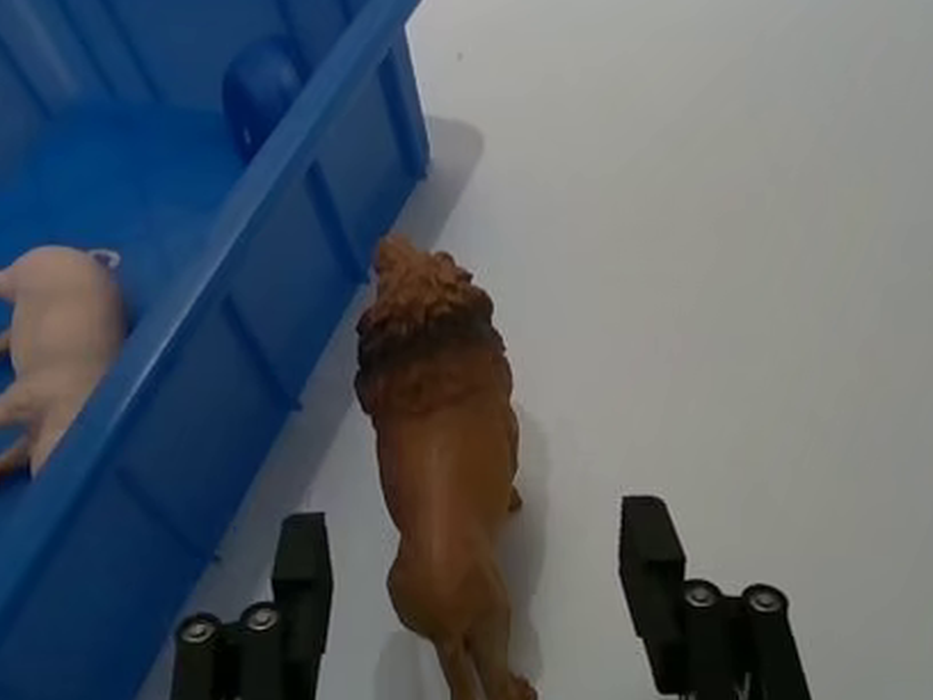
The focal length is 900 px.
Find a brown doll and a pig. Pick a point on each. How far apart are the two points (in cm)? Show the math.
Brown doll: at (447, 447), depth: about 17.9 cm
Pig: at (44, 348), depth: about 24.3 cm
Offset in the image plane: about 11.0 cm
Depth offset = 24.3 - 17.9 = 6.4 cm
Total distance = sqrt(offset in the image plane^2 + depth offset^2) = sqrt(11.0^2 + 6.4^2) = 12.7 cm
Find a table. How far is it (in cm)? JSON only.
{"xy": [819, 101], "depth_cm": 29.9}
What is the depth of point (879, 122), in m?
0.289
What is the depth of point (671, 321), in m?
0.257
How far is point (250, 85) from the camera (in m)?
0.276
